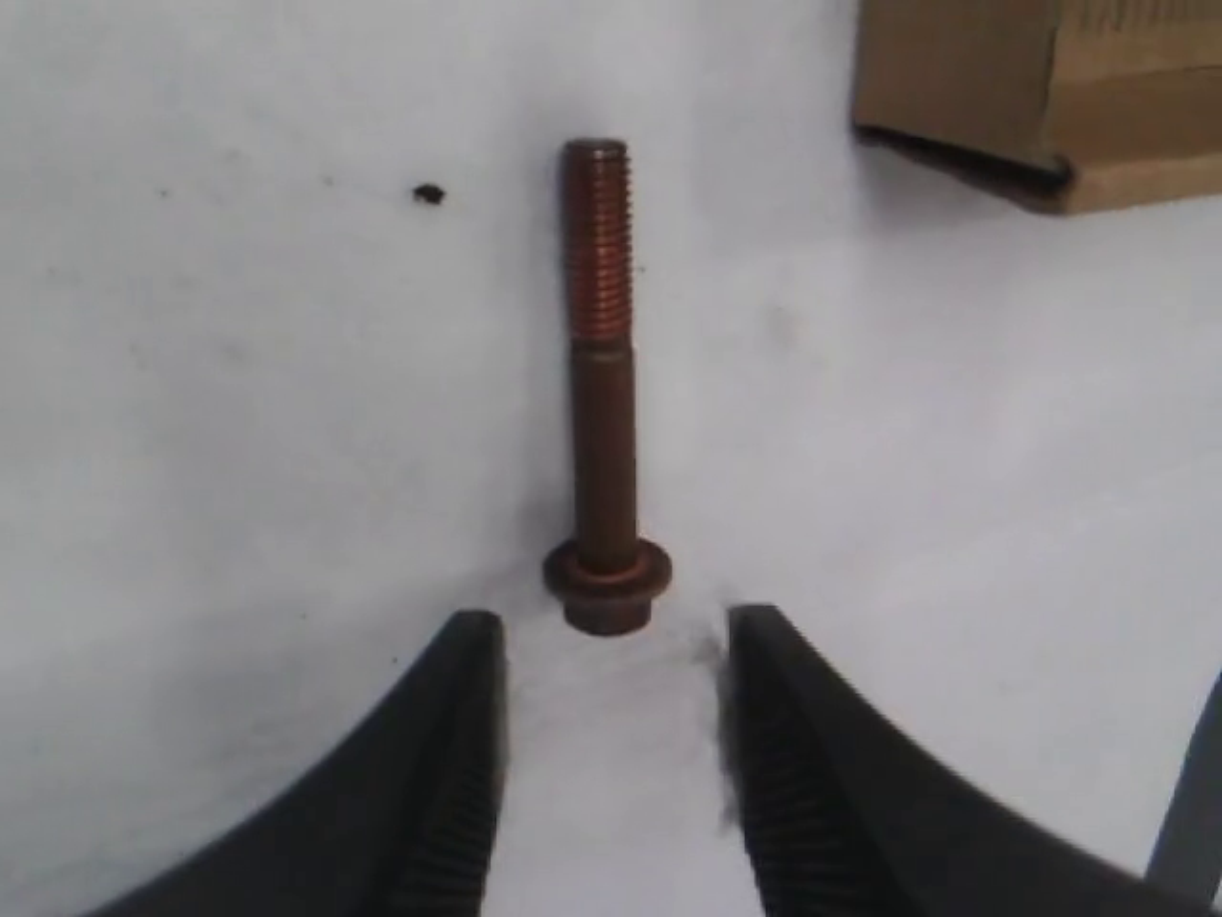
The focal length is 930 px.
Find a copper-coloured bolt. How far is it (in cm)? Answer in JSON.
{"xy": [606, 409], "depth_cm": 13.6}
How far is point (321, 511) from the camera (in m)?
0.135
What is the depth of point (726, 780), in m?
0.199
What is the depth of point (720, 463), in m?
0.165
